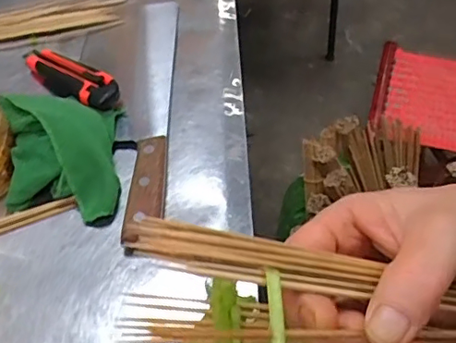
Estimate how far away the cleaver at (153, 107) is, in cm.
57.7
